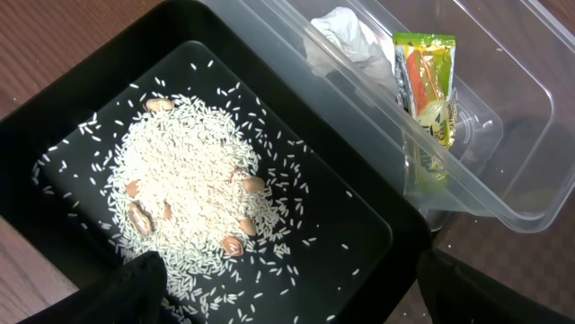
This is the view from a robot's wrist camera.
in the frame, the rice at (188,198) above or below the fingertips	above
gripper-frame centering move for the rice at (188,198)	left: 0.08 m, down: 0.05 m
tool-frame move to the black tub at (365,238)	right: 0.06 m, down: 0.09 m, forward: 0.12 m
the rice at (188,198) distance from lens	0.22 m
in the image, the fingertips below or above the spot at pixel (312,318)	above
